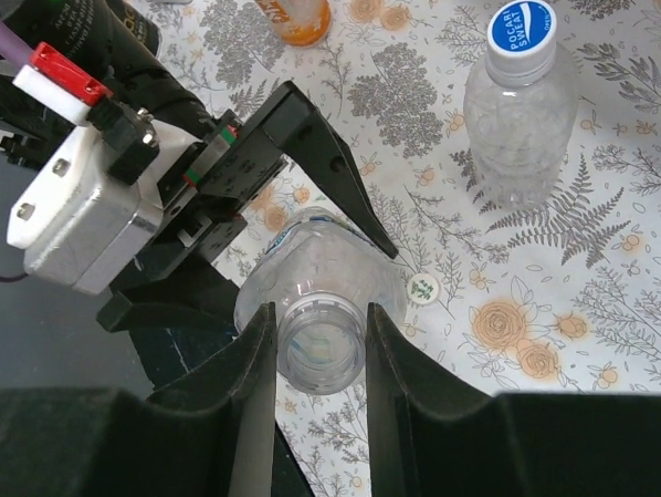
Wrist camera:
Quick one: the blue cap at pixel (522, 28) or point (8, 426), which is farther out from the camera? the blue cap at pixel (522, 28)
How much extra distance from the camera does point (413, 341) have compared with point (360, 333)? Roughly is fine. about 25 centimetres
Relative to the camera, is point (548, 452) nearer than point (302, 277)? yes
distance camera point (289, 14)
Roughly is fine. about 45 centimetres
Tell me the distance between the camera and point (418, 242). Roughly is fine. about 41 centimetres
Estimate the true distance between the blue cap at pixel (522, 28) and point (413, 341). Roughly is fine. about 28 centimetres
What is the Euclidean distance between point (302, 277) and point (548, 452)? Roughly is fine. about 14 centimetres
Length of the straight line joining point (360, 333) and point (289, 14)? Roughly is fine. about 40 centimetres
